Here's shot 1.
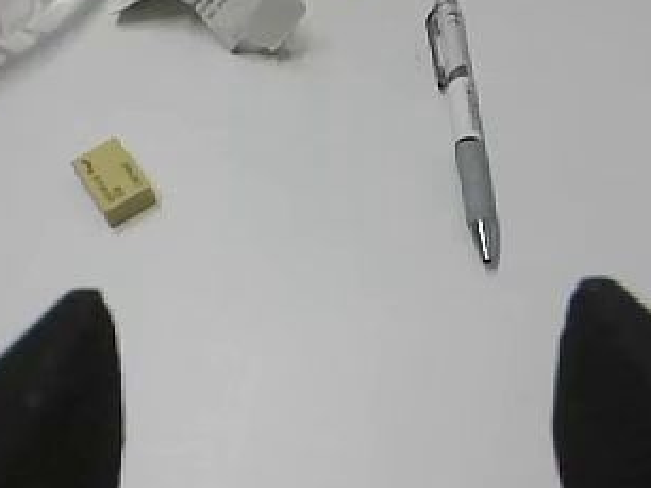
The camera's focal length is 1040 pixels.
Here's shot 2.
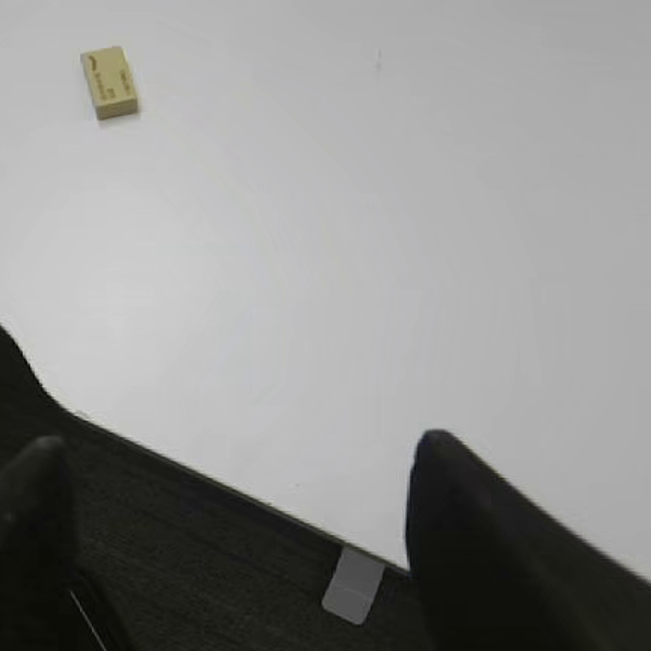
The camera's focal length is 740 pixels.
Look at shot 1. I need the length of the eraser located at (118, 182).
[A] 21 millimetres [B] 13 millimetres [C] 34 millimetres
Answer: C
